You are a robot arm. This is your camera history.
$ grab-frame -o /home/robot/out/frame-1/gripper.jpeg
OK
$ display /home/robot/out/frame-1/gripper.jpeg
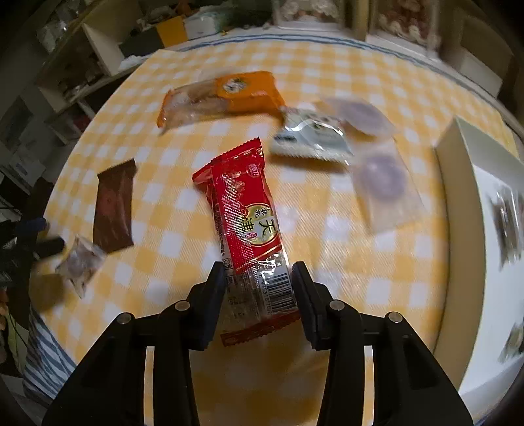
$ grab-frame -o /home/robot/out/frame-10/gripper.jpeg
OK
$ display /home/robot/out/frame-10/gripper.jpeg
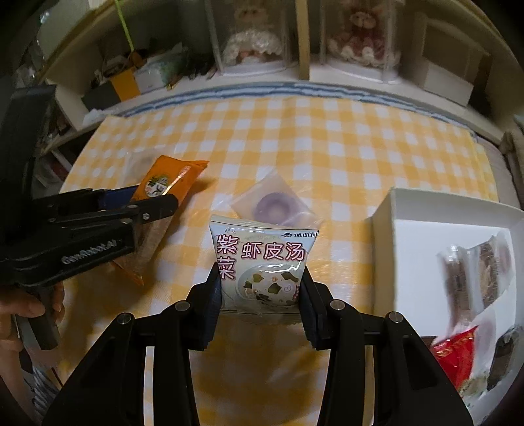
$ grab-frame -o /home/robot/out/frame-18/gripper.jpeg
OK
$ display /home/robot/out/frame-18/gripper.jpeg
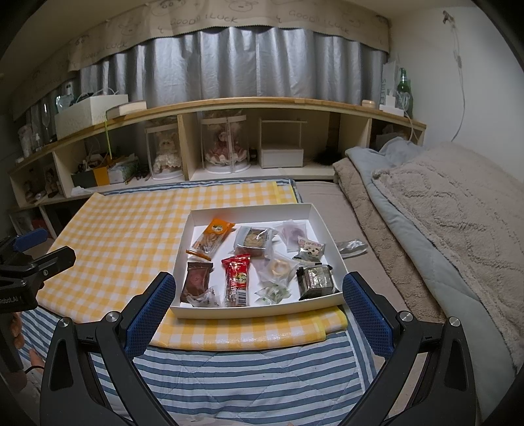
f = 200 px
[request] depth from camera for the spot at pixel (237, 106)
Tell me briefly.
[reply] Somewhere near 22.6 in.
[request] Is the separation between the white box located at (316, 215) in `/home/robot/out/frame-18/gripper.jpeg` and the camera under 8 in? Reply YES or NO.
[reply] NO
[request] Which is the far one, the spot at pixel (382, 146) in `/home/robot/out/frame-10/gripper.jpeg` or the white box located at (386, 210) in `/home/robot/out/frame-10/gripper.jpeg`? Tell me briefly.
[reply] Looks like the spot at pixel (382, 146) in `/home/robot/out/frame-10/gripper.jpeg`.
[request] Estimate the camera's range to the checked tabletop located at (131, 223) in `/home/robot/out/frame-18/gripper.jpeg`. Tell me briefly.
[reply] Estimated at 19.6 in.
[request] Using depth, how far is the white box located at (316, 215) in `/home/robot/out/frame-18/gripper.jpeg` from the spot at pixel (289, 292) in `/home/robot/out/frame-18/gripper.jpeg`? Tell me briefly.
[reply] Best guess: 8.3 in.
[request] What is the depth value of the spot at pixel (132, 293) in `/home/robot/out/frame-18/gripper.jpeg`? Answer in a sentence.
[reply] Its depth is about 12.9 in.
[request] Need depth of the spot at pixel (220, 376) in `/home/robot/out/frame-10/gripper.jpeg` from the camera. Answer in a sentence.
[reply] It's roughly 4.9 in from the lens.
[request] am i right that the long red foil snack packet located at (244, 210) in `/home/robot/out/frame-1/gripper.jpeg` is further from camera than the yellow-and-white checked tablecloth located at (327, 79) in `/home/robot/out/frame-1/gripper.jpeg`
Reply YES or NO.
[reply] NO
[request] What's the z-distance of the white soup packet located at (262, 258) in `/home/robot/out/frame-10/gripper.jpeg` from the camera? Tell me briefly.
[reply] 3.8 in, roughly.
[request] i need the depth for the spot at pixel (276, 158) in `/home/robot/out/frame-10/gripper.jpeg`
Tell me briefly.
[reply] Maybe 8.2 in.
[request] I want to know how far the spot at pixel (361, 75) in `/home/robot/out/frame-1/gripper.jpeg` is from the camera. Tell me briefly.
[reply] Somewhere near 7.2 in.
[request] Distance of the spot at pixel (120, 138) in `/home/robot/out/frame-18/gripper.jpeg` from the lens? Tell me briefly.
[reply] Around 31.7 in.
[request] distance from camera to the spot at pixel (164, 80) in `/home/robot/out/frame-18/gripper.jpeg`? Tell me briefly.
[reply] Close to 28.0 in.
